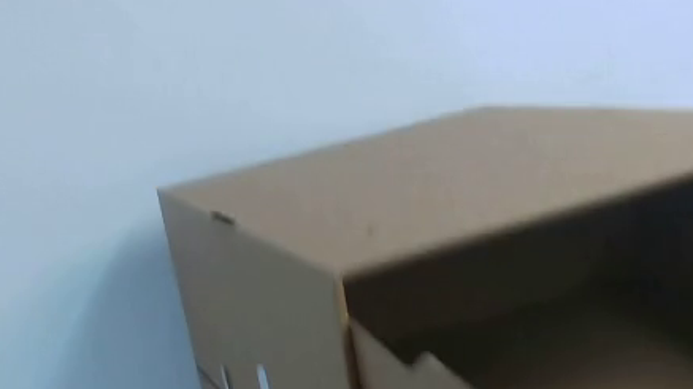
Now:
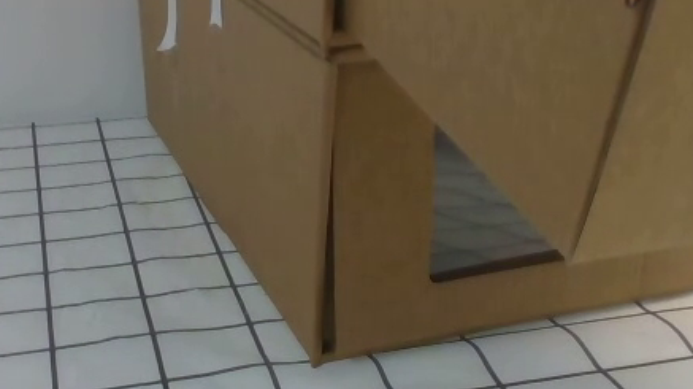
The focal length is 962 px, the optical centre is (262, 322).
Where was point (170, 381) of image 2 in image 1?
out of view
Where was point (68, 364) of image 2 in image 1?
out of view
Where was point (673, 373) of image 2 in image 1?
out of view
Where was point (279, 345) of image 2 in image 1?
out of view
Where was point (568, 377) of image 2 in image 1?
out of view
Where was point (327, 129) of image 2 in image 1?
out of view
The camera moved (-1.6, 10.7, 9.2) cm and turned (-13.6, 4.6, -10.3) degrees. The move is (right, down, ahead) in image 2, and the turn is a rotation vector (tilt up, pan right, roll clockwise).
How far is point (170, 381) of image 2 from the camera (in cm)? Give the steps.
Match in image 1: out of view, so can't triangulate
Depth ~ 43.3 cm
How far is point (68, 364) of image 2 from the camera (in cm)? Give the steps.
Match in image 1: out of view, so can't triangulate
Depth ~ 44.7 cm
